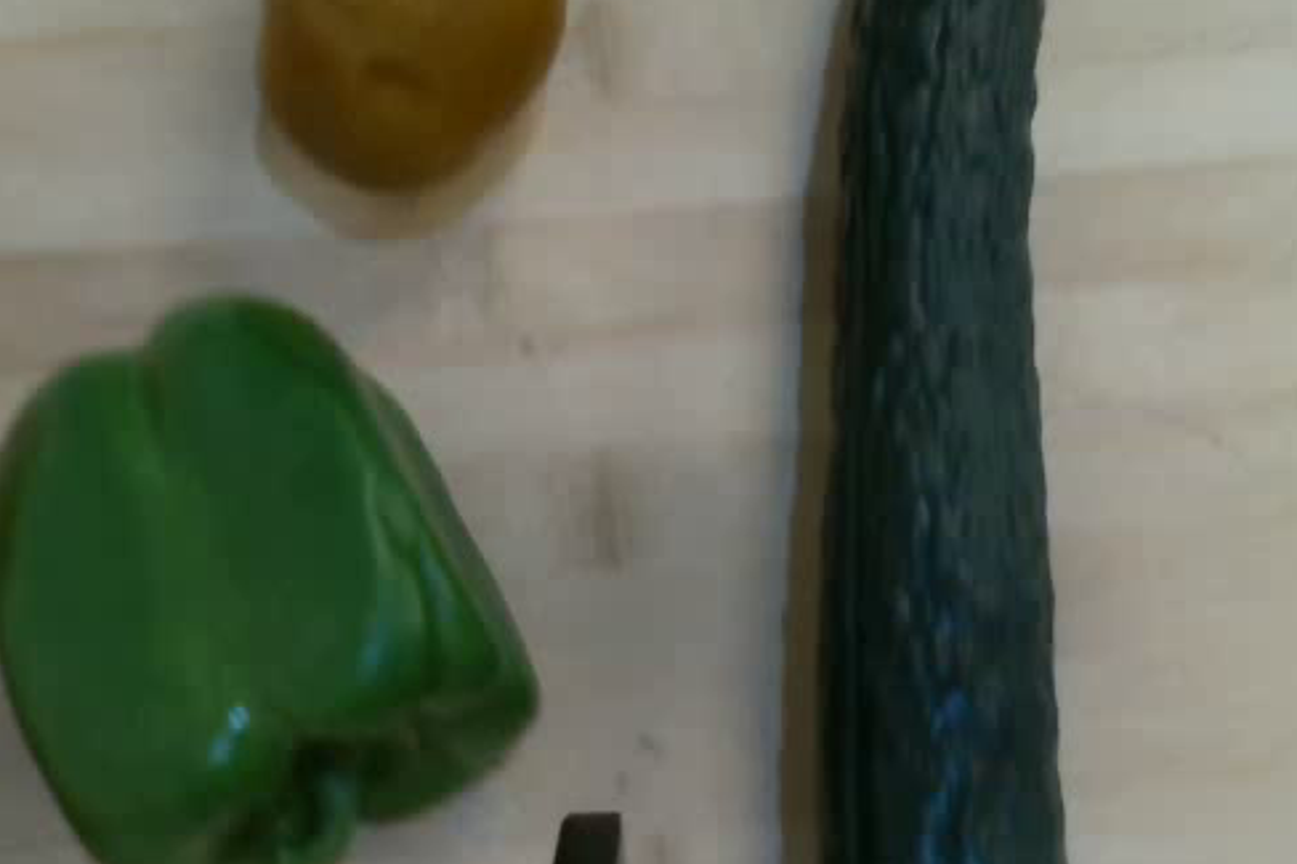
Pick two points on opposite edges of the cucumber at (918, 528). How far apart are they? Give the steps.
Physical size: about 3.5 cm
Opposite edges: (824, 533), (1044, 523)
Size in pixels = sqrt((1044 - 824)^2 + (533 - 523)^2) = 220 px
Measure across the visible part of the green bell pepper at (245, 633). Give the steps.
Physical size: about 7.9 cm
Opposite edges: (104, 358), (349, 835)
Size in pixels = sqrt((349 - 104)^2 + (835 - 358)^2) = 536 px
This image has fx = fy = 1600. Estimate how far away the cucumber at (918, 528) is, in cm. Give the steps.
Depth = focal length * physical size / size in pixels = 1600 * 3.5 / 220 = 25.5 cm
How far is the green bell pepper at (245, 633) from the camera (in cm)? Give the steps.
Depth = focal length * physical size / size in pixels = 1600 * 7.9 / 536 = 23.6 cm
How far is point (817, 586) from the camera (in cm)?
28.6
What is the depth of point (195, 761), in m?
0.21
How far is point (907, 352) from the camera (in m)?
0.27
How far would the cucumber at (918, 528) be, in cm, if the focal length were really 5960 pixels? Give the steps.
Depth = focal length * physical size / size in pixels = 5960 * 3.5 / 220 = 94.8 cm
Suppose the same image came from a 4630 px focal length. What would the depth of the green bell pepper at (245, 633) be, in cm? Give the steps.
Depth = focal length * physical size / size in pixels = 4630 * 7.9 / 536 = 68.2 cm
